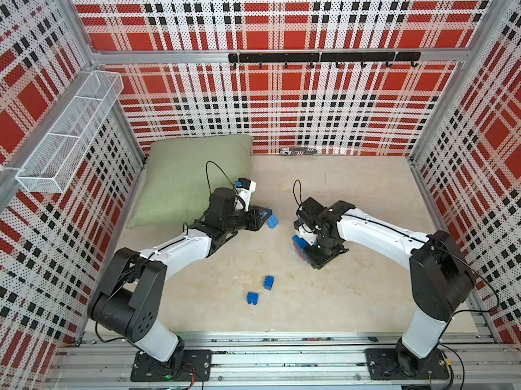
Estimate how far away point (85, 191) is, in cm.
90.6
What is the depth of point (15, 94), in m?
0.659
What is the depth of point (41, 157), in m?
0.685
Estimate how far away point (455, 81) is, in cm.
96.6
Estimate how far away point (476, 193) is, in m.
0.921
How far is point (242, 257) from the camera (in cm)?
94.9
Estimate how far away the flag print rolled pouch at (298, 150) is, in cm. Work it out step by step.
Endpoints: (280, 150), (316, 150)
Actual size ≈ 15.7 cm
Apparent size = 316 − 280 = 36 px
Focal length ≈ 290 px
Distance = focal length × actual size ÷ apparent size = 290 × 15.7 ÷ 36 = 126.5 cm
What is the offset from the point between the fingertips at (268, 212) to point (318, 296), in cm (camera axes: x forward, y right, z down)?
-2.2, 15.1, 25.1
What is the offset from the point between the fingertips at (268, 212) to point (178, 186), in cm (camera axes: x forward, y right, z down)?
8.4, -30.2, -8.0
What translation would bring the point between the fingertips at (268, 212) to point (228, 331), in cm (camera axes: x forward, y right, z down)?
-8.0, -11.2, 32.9
